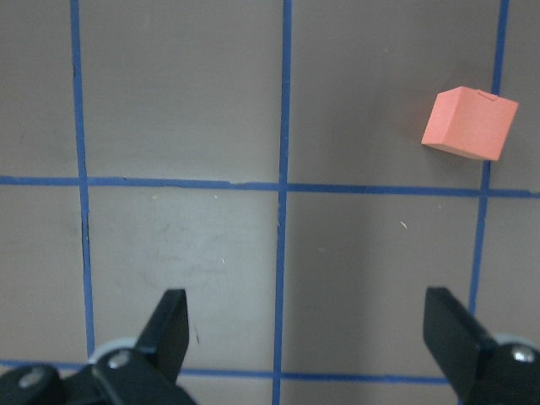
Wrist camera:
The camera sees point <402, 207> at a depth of 47.7 cm.
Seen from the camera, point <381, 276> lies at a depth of 49.0 cm.
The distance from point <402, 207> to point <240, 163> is 20.2 cm.
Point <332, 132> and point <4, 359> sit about 51.0 cm from each other.
